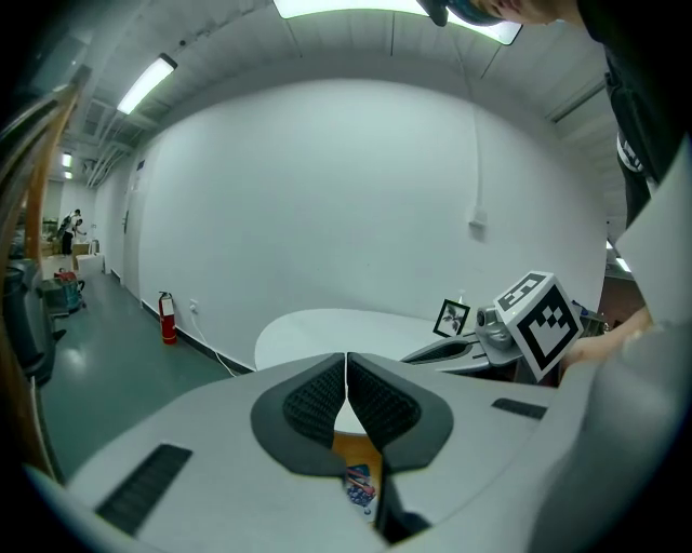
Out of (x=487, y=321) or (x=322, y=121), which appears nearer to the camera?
(x=487, y=321)

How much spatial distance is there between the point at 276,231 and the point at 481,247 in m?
1.131

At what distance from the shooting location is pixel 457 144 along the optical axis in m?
0.681

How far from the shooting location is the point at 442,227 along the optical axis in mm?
748

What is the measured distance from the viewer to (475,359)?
12.5 cm

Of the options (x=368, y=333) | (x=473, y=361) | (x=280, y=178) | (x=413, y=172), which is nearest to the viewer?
(x=473, y=361)

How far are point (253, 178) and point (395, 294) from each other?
1.073m

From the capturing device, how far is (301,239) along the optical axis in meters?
0.849

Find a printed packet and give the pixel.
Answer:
(362,487)

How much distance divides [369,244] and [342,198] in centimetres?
27.9

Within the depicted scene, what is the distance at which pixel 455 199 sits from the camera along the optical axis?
28.45 inches

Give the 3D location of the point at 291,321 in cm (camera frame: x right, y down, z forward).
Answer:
(-18.2, 17.2, 54.2)

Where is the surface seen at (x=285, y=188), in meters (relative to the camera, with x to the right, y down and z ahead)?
(-0.325, -0.471, 0.835)

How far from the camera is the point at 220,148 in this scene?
34.39 inches

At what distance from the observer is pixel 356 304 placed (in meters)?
0.840

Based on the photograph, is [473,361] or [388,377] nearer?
[388,377]

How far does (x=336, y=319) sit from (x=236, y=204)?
934 mm

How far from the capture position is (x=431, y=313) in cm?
79.2
